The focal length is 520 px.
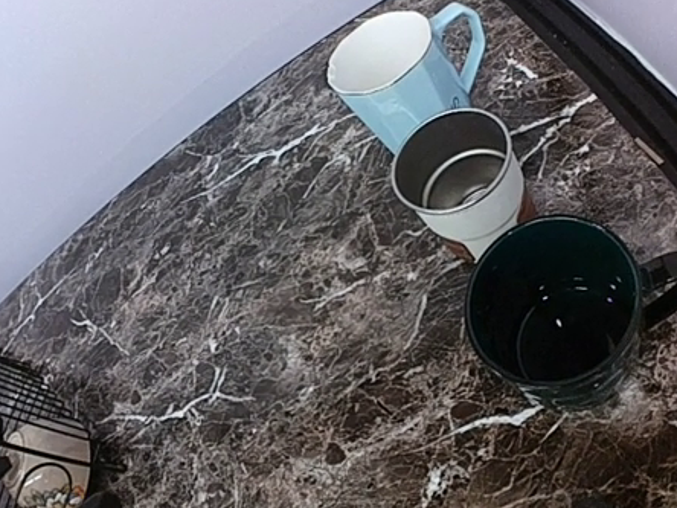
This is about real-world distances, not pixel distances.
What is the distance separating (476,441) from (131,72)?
0.578 m

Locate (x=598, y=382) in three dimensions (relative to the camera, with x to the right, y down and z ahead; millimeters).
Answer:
(117, 57, 211)

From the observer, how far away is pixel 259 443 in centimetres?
38.6

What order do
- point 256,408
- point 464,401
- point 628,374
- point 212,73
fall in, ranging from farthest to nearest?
point 212,73, point 256,408, point 464,401, point 628,374

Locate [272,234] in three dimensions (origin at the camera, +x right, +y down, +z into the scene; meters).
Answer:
(-0.062, -0.019, 0.485)

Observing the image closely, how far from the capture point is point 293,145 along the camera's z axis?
20.81 inches

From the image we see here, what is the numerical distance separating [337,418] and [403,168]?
0.180 meters

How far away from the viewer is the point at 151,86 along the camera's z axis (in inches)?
24.63

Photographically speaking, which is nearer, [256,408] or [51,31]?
[256,408]

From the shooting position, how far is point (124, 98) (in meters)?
0.627

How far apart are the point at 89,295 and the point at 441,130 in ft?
1.676

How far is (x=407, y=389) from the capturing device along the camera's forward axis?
342 mm

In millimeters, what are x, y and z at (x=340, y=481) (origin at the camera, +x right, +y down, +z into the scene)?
(1, 156, 336)

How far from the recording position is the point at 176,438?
436 mm

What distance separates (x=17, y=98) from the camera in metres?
0.580

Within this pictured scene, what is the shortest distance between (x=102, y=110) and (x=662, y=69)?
64.7 centimetres

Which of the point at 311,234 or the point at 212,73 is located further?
the point at 212,73

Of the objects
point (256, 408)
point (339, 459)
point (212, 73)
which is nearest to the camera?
point (339, 459)

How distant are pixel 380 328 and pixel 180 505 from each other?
0.233 meters

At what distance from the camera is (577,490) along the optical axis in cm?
25.4

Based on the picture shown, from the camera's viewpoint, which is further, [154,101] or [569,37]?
[154,101]

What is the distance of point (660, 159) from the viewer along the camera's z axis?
320mm

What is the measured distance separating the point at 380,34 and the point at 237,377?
0.977 ft
